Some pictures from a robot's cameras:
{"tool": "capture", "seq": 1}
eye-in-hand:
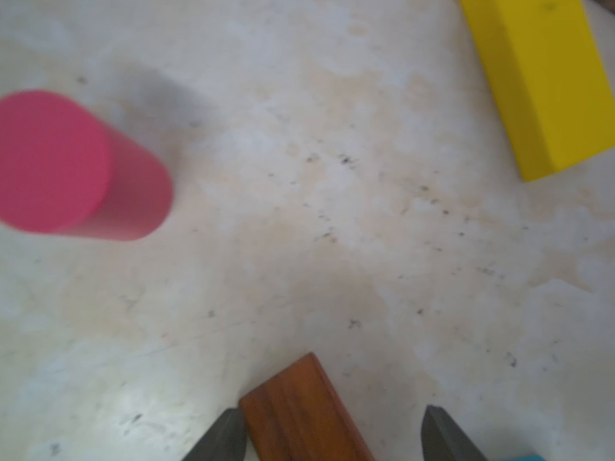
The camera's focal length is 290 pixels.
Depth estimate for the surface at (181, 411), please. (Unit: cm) 9.6 centimeters
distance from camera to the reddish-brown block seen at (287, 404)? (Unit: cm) 8.4 centimeters
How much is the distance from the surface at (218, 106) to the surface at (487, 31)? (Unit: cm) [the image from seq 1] 9.4 centimeters
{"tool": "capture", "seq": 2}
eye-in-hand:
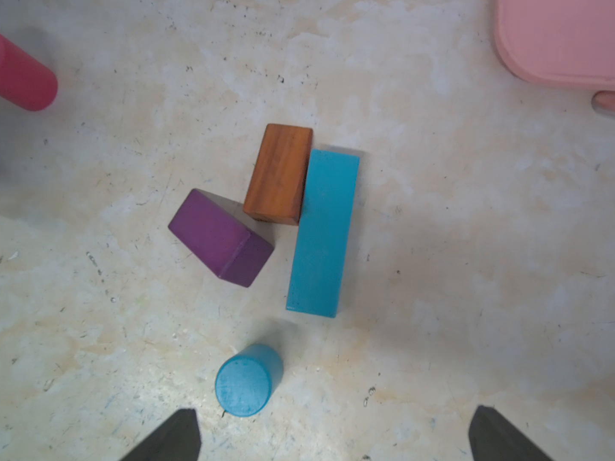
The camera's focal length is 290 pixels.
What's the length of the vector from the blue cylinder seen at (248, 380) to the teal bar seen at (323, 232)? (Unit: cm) 8.2 centimeters
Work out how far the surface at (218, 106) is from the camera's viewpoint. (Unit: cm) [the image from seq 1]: 10.2 centimeters
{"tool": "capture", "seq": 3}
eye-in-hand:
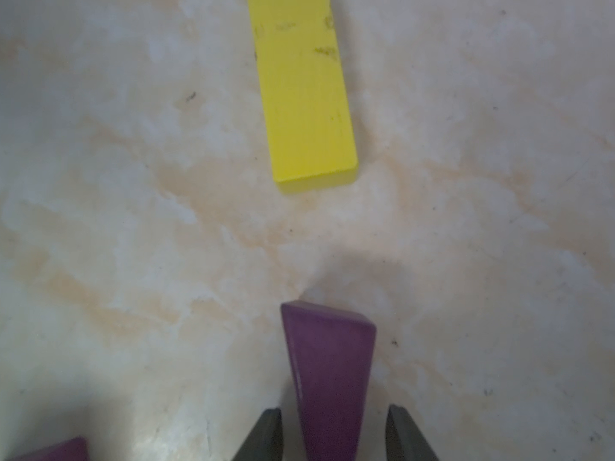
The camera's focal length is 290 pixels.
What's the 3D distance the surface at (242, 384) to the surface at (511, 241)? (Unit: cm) 11.1 centimeters
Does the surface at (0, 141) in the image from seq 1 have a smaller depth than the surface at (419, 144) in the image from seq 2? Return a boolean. True
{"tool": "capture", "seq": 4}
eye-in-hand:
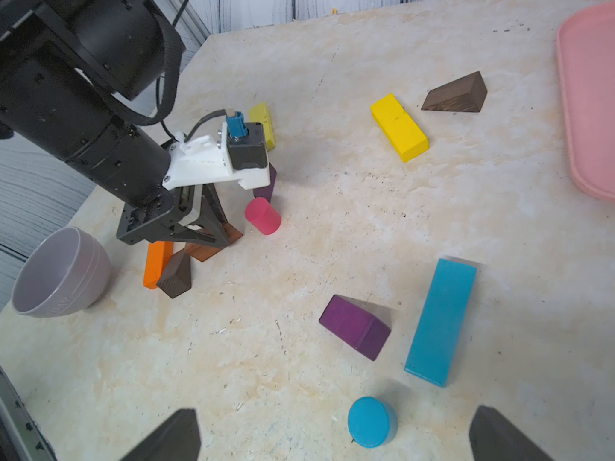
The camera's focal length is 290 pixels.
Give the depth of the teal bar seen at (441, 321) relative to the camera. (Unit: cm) 20.6 centimeters
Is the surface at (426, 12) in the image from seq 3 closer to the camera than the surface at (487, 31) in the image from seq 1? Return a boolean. False
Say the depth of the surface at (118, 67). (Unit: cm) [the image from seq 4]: 21.2 centimeters
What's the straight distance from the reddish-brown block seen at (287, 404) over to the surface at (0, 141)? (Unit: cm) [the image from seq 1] 8.8 centimeters
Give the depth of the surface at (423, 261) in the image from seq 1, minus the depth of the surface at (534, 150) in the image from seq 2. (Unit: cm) -7.1 centimeters
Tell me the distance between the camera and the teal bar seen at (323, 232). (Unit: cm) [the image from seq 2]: 16.7 centimeters
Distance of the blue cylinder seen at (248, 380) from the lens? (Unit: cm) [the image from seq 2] 14.5 centimeters
